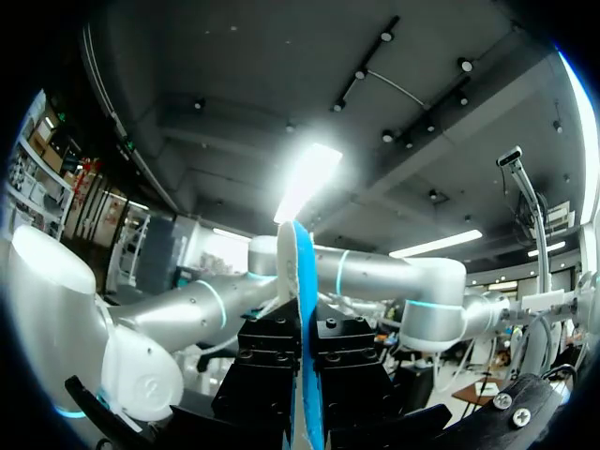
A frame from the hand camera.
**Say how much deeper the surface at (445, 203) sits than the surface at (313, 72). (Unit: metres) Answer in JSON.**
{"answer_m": 1.13}

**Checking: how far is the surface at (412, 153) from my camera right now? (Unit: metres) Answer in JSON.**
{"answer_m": 1.55}

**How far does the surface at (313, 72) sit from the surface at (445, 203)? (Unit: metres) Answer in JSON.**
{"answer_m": 2.48}

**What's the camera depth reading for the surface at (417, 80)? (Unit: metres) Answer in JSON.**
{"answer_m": 1.04}

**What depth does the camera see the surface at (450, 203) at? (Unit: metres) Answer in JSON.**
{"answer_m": 2.35}

